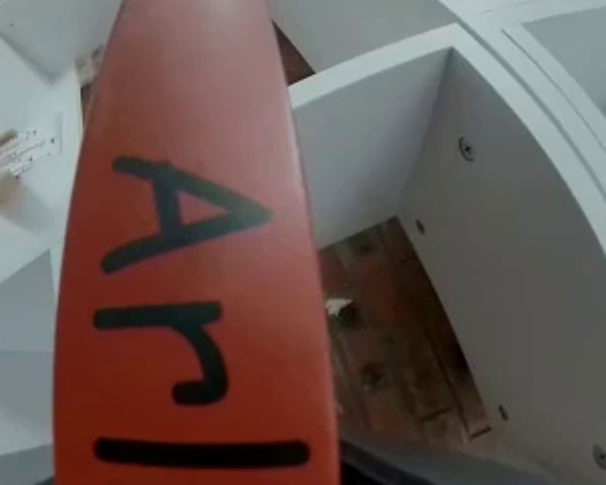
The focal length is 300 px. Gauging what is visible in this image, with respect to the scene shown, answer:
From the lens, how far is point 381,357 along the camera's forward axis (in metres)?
0.384

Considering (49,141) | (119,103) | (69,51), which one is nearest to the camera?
(119,103)

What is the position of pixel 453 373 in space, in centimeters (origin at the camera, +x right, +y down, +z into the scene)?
(20.0, 16.2, 36.7)

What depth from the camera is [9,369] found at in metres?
0.229

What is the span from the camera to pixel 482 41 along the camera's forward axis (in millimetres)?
138

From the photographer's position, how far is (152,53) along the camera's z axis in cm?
7.2

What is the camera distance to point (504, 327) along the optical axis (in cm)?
20.4

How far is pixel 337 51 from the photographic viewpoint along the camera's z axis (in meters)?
0.341

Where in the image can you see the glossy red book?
[190, 266]

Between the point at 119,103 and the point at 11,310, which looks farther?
the point at 11,310

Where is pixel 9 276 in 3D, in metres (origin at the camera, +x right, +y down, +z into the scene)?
(-0.189, 0.018, 0.141)

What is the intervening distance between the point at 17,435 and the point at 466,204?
1.574 ft

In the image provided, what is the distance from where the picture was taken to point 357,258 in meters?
0.424

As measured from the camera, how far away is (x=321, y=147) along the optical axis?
18.0 centimetres

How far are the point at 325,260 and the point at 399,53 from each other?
0.311 meters

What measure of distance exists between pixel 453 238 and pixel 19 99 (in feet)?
2.540

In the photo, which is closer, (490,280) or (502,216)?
(502,216)

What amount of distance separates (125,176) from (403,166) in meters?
0.229
